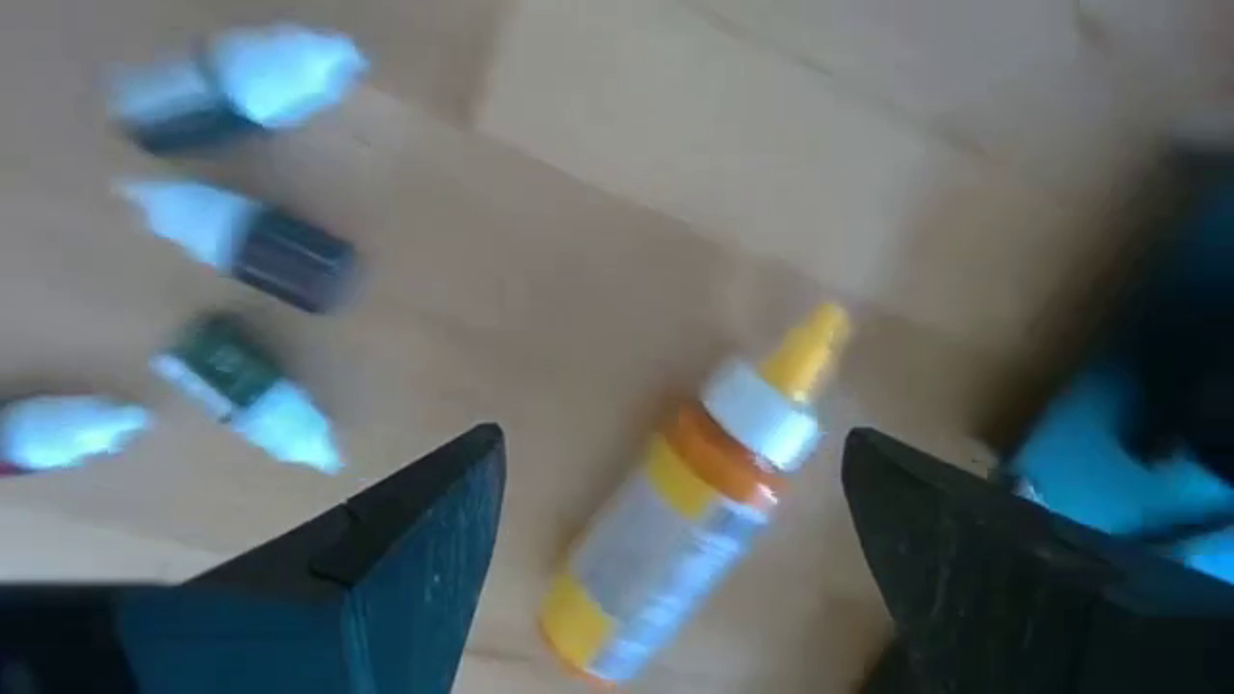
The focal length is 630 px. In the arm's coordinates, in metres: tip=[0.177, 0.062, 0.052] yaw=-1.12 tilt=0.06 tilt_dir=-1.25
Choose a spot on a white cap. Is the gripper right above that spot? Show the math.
White cap: at (62, 427)
Where the gripper would land: (644, 327)
Error right in the image ≈ -0.146 m
Error up in the image ≈ -0.018 m
Image right, in the arm's axes = (cos(yaw), sin(yaw)) = (cos(-1.12), sin(-1.12)) = (0.436, -0.900)
Image up, in the arm's axes = (-sin(yaw), cos(yaw)) = (0.900, 0.436)
Move = error right · image right + error up · image up = -0.146 · (0.436, -0.900) + (-0.018) · (0.900, 0.436) = (-0.080, 0.124) m
New position = tip + move = (0.177, 0.062) + (-0.080, 0.124) = (0.097, 0.186) m
Length of the move = √((-0.080)² + 0.124²) = 0.148 m
Lined up (within 0.02 m)? 0.148 ≥ 0.02, so no
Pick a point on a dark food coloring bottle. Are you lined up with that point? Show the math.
Dark food coloring bottle: at (216, 365)
Where the gripper would land: (644, 327)
Error right in the image ≈ -0.104 m
Error up in the image ≈ -0.002 m
Image right, in the arm's axes = (cos(yaw), sin(yaw)) = (cos(-1.12), sin(-1.12)) = (0.436, -0.900)
Image up, in the arm's axes = (-sin(yaw), cos(yaw)) = (0.900, 0.436)
Move = error right · image right + error up · image up = -0.104 · (0.436, -0.900) + (-0.002) · (0.900, 0.436) = (-0.047, 0.093) m
New position = tip + move = (0.177, 0.062) + (-0.047, 0.093) = (0.130, 0.155) m
Length of the move = √((-0.047)² + 0.093²) = 0.104 m
Lined up (within 0.02 m)? 0.104 ≥ 0.02, so no
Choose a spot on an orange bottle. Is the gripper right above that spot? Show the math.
Orange bottle: at (662, 546)
Where the gripper would land: (644, 327)
Error right in the image ≈ 0.002 m
Error up in the image ≈ -0.046 m
Image right, in the arm's axes = (cos(yaw), sin(yaw)) = (cos(-1.12), sin(-1.12)) = (0.436, -0.900)
Image up, in the arm's axes = (-sin(yaw), cos(yaw)) = (0.900, 0.436)
Move = error right · image right + error up · image up = 0.002 · (0.436, -0.900) + (-0.046) · (0.900, 0.436) = (-0.041, -0.022) m
New position = tip + move = (0.177, 0.062) + (-0.041, -0.022) = (0.136, 0.040) m
Length of the move = √((-0.041)² + (-0.022)²) = 0.047 m
Lined up (within 0.02 m)? 0.047 ≥ 0.02, so no
